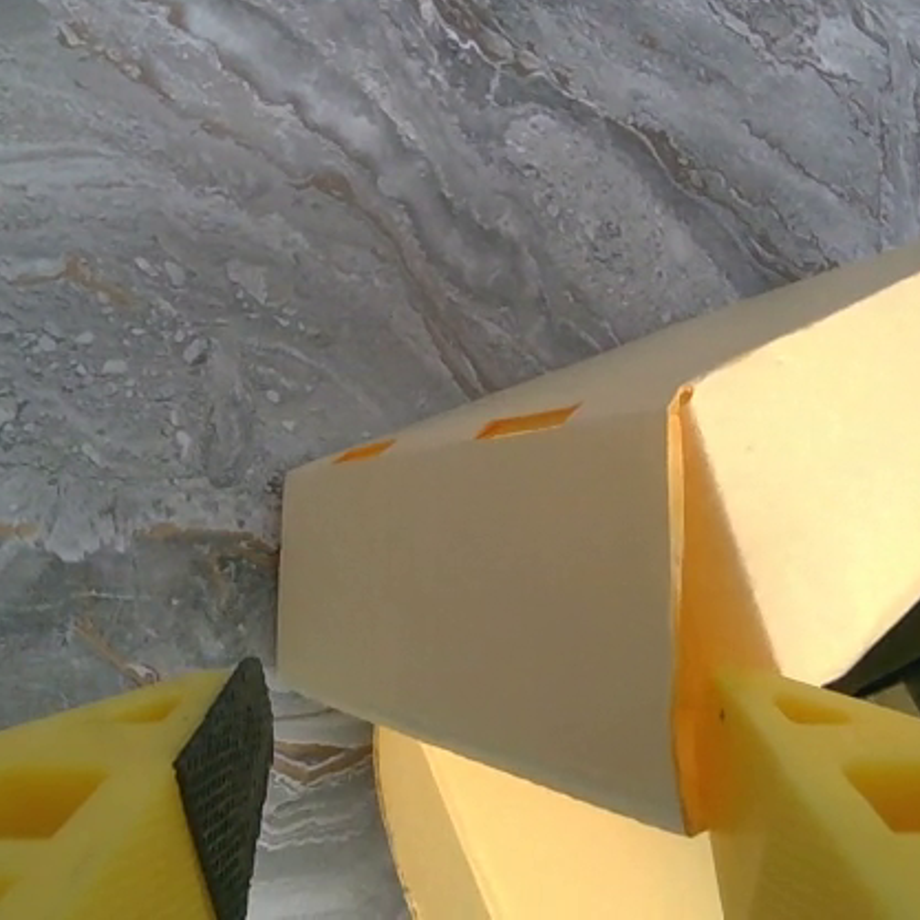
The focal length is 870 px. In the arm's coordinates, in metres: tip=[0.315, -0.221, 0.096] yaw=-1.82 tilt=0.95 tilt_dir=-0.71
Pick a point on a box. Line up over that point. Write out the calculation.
Box: at (495, 568)
Where the gripper would land: (237, 721)
Offset right in the picture ≈ 0.011 m
Offset up in the picture ≈ 0.018 m
Picture right, in the arm's axes = (cos(yaw), sin(yaw)) = (cos(-1.82), sin(-1.82)) = (-0.247, -0.969)
Picture up, in the arm's axes = (-sin(yaw), cos(yaw)) = (0.969, -0.247)
Move = offset right × picture right + offset up × picture up = 0.011 × (-0.247, -0.969) + 0.018 × (0.969, -0.247) = (0.015, -0.015) m
Target = tip + move = (0.315, -0.221) + (0.015, -0.015) = (0.330, -0.236) m
Distance to move = √(0.015² + (-0.015)²) = 0.021 m
Lined up to begin with (within 0.02 m)? 0.021 ≥ 0.02, so no
